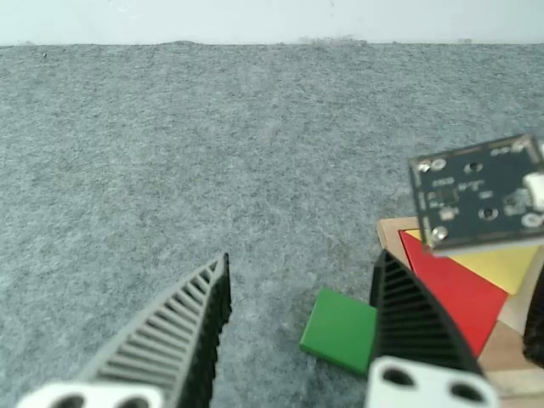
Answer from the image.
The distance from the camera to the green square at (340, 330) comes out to 186mm.
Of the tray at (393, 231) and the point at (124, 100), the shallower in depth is the tray at (393, 231).
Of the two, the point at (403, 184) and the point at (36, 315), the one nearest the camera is the point at (36, 315).
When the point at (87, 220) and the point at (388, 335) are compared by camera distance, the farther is the point at (87, 220).
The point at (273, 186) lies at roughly 243mm from the camera.
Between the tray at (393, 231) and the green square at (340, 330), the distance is 68mm.
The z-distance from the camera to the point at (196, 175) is 248mm.
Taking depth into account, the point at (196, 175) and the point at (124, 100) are 98mm apart.
